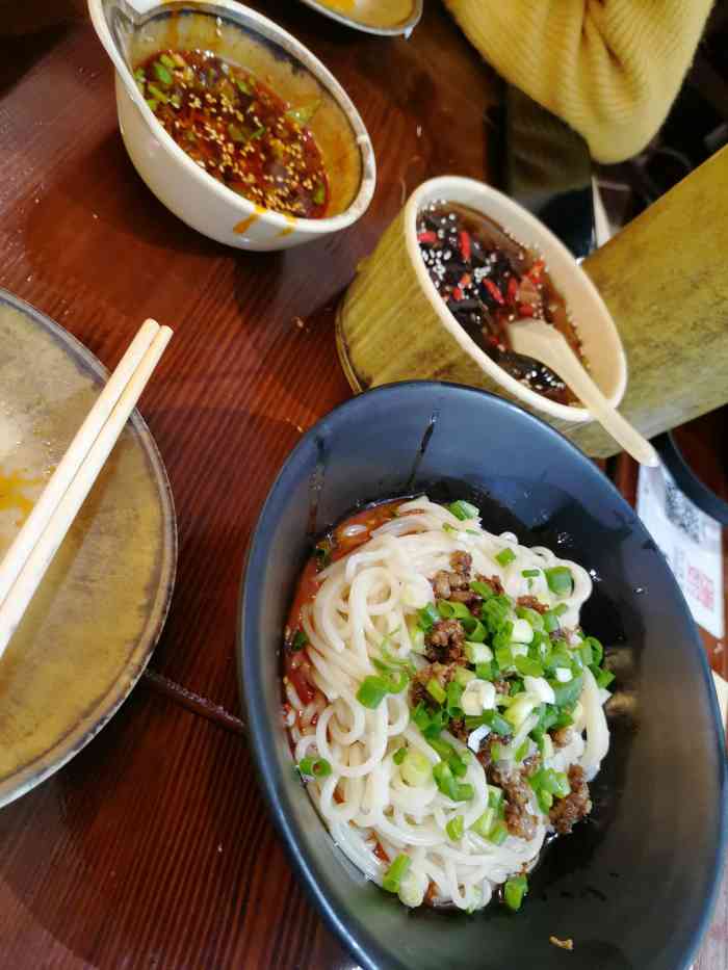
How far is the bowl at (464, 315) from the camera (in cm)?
34.8
